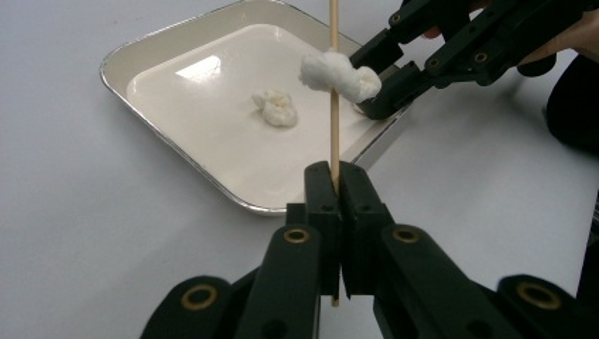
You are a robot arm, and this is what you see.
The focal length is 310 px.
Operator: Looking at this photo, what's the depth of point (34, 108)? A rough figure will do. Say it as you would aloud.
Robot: Seven inches
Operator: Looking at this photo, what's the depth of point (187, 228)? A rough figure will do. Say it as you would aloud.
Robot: Six inches
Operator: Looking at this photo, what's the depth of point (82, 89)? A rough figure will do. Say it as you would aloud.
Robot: Seven inches
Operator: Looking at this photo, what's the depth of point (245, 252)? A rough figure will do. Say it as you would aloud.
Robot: Five inches
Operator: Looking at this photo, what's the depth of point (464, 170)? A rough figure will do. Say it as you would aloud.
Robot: Seven inches
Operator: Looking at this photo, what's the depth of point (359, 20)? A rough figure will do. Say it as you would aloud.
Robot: Eleven inches
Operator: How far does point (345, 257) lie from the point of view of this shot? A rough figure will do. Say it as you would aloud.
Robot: Three inches
